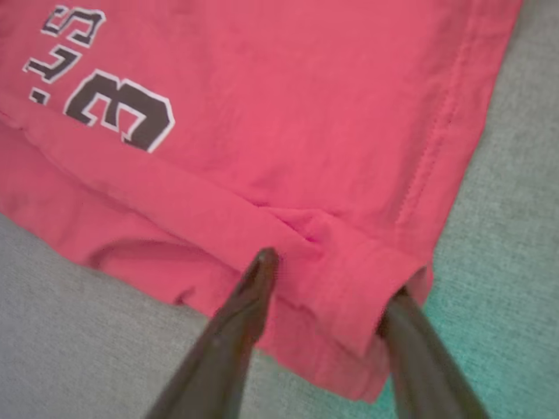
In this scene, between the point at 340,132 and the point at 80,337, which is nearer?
the point at 340,132

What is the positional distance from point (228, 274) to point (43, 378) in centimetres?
15.2

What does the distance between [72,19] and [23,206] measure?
0.124 meters

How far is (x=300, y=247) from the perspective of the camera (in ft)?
0.362

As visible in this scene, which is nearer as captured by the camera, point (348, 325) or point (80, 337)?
point (348, 325)

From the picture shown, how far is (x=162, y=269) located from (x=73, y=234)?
0.063 metres

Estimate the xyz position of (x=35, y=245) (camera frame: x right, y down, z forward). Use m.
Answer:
(-0.149, 0.022, 0.189)

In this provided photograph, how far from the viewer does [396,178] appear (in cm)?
10.6

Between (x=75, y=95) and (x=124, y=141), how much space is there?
57mm

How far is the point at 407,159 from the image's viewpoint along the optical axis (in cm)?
10.6

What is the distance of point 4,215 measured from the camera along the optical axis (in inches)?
8.17

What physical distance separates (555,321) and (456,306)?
0.033 m

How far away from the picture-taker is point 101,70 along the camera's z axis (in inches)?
7.20

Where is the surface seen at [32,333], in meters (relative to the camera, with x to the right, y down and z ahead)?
(-0.153, 0.077, 0.186)

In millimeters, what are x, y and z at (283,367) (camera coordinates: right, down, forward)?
(2, 66, 116)

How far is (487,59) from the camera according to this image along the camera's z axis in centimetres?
10.4

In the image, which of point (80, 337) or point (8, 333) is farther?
point (8, 333)

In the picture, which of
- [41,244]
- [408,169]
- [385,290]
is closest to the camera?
[385,290]

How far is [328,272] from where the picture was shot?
98 millimetres

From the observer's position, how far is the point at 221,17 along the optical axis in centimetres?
15.8

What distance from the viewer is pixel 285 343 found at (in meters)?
0.112

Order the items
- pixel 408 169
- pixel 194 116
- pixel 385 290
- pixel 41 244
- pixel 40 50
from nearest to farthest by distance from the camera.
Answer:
pixel 385 290
pixel 408 169
pixel 194 116
pixel 41 244
pixel 40 50

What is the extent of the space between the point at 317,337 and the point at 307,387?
23 millimetres
